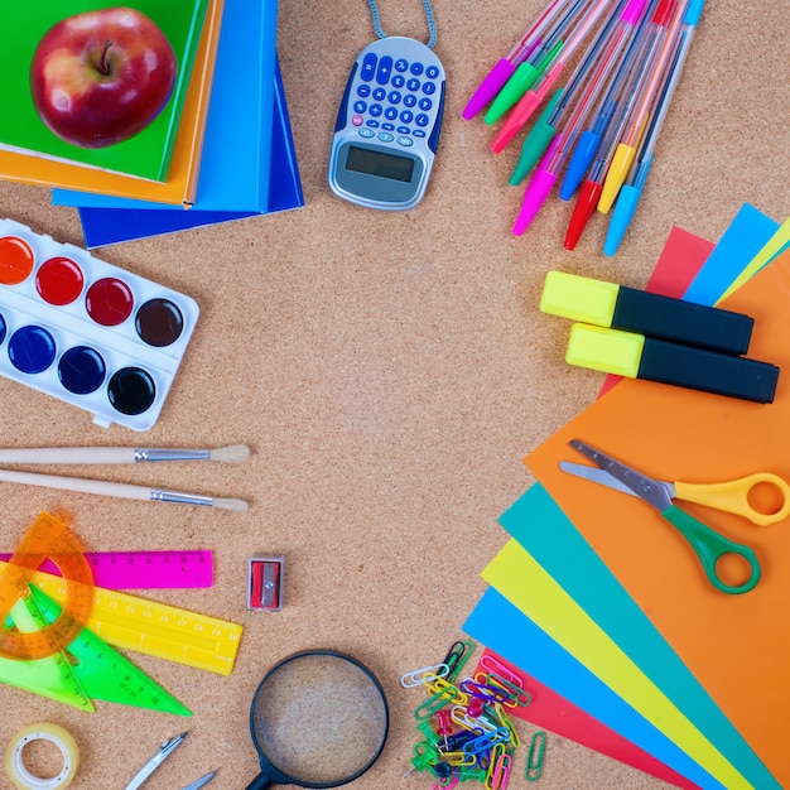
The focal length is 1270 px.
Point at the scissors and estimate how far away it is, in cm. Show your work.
Location: (677, 518)
Endpoints: (573, 439), (755, 586)
Apparent span = sqrt((755 - 573)^2 + (586 - 439)^2) = 234 px
True span ≈ 12.2 cm
Depth = focal length * true span / apparent span = 1270 * 12.2 / 234 = 66.2 cm
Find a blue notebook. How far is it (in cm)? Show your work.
Location: (196, 217)
Endpoints: (87, 245), (294, 154)
Apparent span = sqrt((294 - 87)^2 + (245 - 154)^2) = 226 px
True span ≈ 11.8 cm
Depth = focal length * true span / apparent span = 1270 * 11.8 / 226 = 66.3 cm
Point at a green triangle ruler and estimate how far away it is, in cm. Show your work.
Location: (111, 670)
Endpoints: (30, 588), (191, 714)
Apparent span = sqrt((191 - 30)^2 + (714 - 588)^2) = 204 px
True span ≈ 11.0 cm
Depth = focal length * true span / apparent span = 1270 * 11.0 / 204 = 68.5 cm
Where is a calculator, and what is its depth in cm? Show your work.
Location: (388, 125)
Endpoints: (370, 207), (406, 38)
Apparent span = sqrt((406 - 370)^2 + (207 - 38)^2) = 173 px
True span ≈ 9.0 cm
Depth = focal length * true span / apparent span = 1270 * 9.0 / 173 = 66.1 cm
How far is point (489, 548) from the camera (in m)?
0.680
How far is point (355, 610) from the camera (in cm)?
68.2
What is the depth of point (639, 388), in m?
0.672
